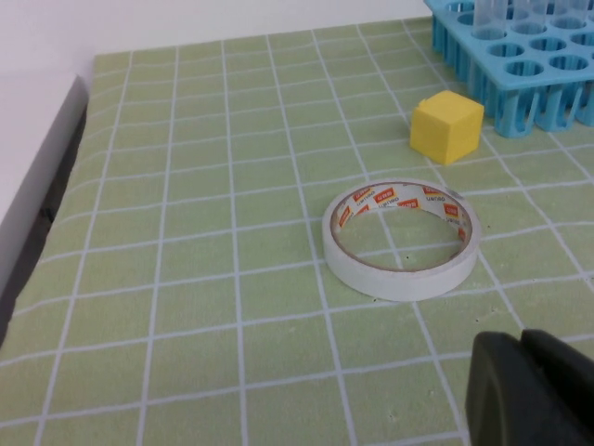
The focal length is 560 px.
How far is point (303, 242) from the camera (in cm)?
35.8
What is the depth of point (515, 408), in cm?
8.2
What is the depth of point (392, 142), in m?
0.441
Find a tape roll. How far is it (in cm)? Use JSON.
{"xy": [401, 240], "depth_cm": 35.3}
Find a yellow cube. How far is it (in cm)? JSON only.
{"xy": [447, 125], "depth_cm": 39.0}
